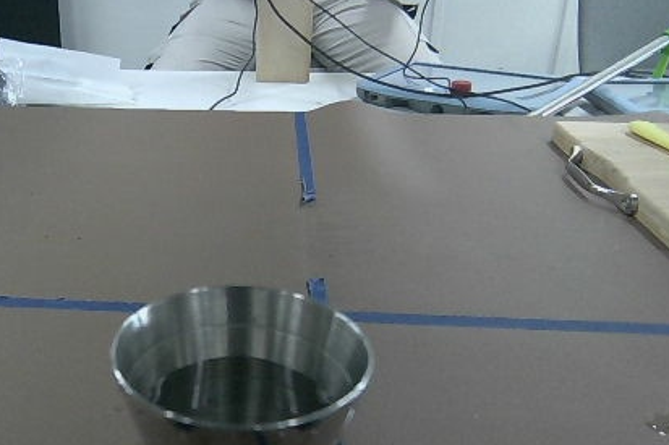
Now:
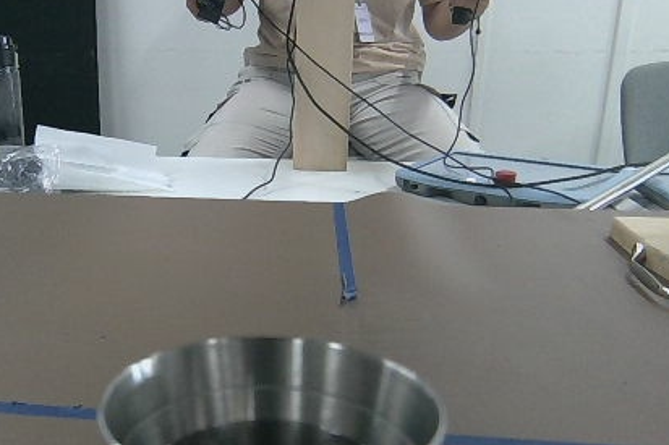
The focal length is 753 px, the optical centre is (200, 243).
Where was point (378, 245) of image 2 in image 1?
[336, 151]
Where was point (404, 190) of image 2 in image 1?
[364, 100]
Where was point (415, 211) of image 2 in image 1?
[374, 120]
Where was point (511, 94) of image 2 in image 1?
[472, 4]
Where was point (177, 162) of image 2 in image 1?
[141, 75]
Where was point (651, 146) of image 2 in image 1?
[605, 54]
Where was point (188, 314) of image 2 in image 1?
[158, 217]
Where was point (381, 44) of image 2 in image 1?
out of view
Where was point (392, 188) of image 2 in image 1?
[353, 98]
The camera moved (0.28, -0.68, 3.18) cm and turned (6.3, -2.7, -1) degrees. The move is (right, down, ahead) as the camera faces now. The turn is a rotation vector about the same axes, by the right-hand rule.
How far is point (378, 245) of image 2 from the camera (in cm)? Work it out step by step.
In image 1: (336, 151)
Lens distortion: small
Corrected for the turn = (336, 151) rotated by (-6.3, 2.7, 1) degrees = (373, 236)
Disparity in y = 236 - 245 = -9 px, too small to triangulate
Depth: about 59.4 cm
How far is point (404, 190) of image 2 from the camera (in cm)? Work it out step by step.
In image 1: (364, 100)
Lens distortion: small
Corrected for the turn = (364, 100) rotated by (-6.3, 2.7, 1) degrees = (401, 186)
Disparity in y = 186 - 190 = -4 px, too small to triangulate
Depth: about 118.1 cm
